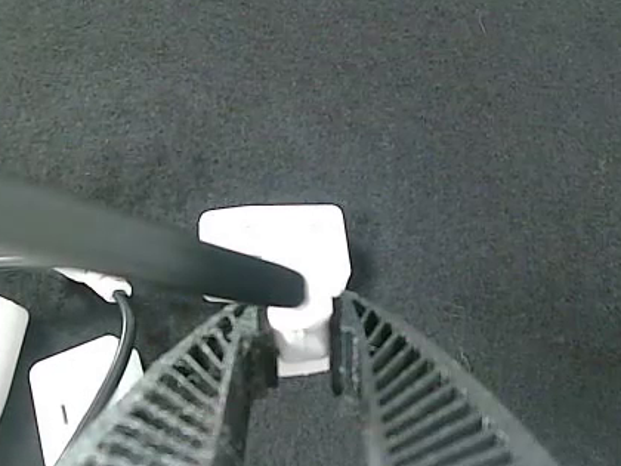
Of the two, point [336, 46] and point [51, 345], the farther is point [336, 46].
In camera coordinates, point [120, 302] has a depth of 22.5 centimeters.
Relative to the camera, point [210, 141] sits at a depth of 26.6 centimeters.
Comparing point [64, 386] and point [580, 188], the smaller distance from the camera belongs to point [64, 386].
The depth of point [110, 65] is 28.7 centimeters.
